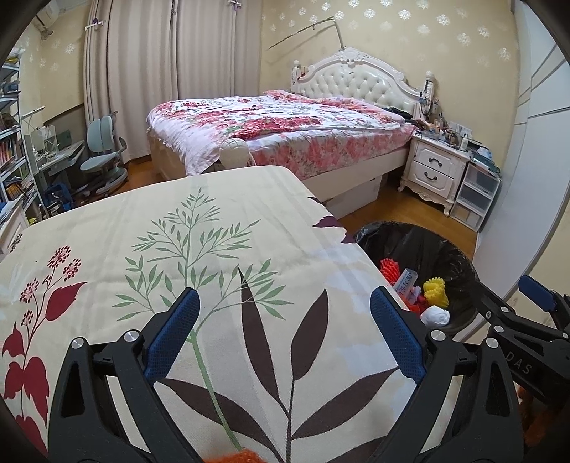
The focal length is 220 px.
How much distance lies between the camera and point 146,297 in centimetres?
18.5

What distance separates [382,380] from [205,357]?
14.7 centimetres

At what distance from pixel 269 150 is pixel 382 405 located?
0.75m

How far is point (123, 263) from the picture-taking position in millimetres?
217

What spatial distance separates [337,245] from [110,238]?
0.33 meters

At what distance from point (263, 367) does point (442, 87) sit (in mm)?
2460

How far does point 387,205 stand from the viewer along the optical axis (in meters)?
1.61

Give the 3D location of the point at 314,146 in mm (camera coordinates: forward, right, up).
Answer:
(865, 117, 348)

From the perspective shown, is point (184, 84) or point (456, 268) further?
point (184, 84)

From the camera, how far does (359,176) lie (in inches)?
49.64

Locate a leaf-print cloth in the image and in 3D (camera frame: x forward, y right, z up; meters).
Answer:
[214, 249], at (0.248, -0.084, -0.023)

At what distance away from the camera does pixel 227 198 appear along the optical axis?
1.121ft

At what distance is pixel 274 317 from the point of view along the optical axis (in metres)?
0.18

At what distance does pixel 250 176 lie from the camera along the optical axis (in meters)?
0.41

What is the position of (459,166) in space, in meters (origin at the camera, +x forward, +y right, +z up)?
(1.299, 1.393, 0.514)

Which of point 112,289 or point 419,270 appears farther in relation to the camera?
point 419,270

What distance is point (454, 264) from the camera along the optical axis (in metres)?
0.36

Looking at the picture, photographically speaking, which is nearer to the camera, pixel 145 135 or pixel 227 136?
pixel 227 136
